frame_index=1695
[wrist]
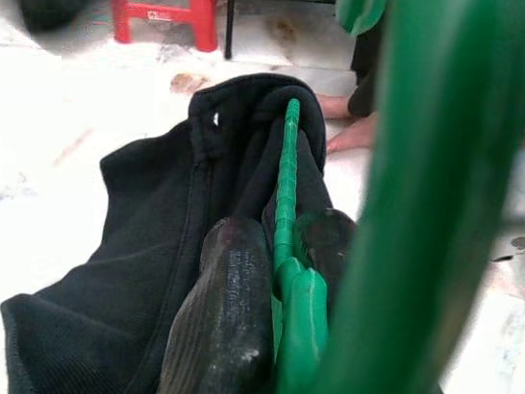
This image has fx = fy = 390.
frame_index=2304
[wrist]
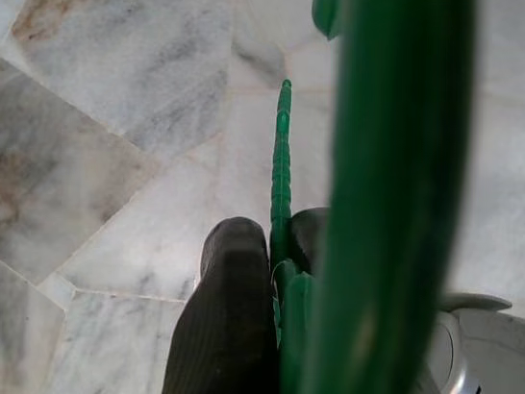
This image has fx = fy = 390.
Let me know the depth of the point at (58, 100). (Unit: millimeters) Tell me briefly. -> About 708 mm from the camera.
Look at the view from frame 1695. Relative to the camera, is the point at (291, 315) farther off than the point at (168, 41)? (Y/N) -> N.
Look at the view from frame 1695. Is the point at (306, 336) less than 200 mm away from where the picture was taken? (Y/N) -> Y.
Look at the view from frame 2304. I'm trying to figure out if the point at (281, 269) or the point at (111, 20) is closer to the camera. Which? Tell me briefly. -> Should be the point at (281, 269).
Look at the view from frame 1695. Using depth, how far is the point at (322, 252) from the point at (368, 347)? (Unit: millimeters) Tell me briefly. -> Roughly 19 mm in a straight line.
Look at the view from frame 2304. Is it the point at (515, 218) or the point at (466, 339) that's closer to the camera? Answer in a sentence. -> The point at (466, 339) is the nearer one.
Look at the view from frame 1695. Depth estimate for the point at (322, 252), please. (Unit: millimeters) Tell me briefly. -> Looks like 75 mm.
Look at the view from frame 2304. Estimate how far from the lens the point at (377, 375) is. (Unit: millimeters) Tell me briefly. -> 70 mm from the camera.
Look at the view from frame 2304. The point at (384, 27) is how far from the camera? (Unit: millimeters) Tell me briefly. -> Somewhere near 137 mm.
